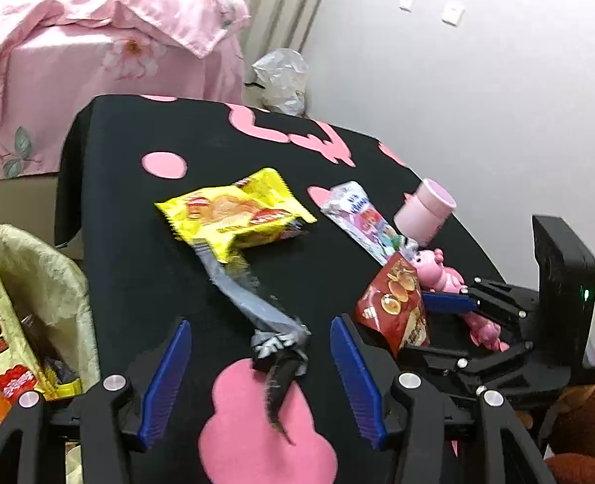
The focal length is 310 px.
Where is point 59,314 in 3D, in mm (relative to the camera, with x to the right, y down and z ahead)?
(-165, 51, 161)

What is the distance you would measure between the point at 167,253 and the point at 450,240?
0.39 m

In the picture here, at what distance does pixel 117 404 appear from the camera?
6.0 cm

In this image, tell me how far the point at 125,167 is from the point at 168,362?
7.97 inches

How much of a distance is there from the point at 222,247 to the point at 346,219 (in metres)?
0.15

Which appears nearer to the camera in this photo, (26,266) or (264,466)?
(264,466)

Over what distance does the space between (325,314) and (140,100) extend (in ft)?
1.09

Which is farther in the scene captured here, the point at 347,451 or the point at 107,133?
the point at 107,133

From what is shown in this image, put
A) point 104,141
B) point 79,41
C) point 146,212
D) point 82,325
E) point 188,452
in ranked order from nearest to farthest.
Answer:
point 188,452, point 82,325, point 146,212, point 104,141, point 79,41

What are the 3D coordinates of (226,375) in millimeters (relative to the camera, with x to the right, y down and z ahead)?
(-36, 70, 145)

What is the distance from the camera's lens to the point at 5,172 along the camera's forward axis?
370mm

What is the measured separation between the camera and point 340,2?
1470 millimetres

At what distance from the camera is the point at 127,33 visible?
0.33 metres

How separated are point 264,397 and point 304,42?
7.841 feet

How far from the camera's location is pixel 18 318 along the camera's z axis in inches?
6.53

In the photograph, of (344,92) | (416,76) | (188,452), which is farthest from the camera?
(344,92)

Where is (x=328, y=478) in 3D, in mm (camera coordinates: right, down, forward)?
(21, 123, 124)

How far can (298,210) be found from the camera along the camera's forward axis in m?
0.27

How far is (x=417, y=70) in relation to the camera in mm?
983

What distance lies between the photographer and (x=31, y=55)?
265mm

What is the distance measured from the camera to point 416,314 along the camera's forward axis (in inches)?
8.74

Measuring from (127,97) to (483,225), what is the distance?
2.918 ft

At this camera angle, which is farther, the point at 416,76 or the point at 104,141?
the point at 416,76
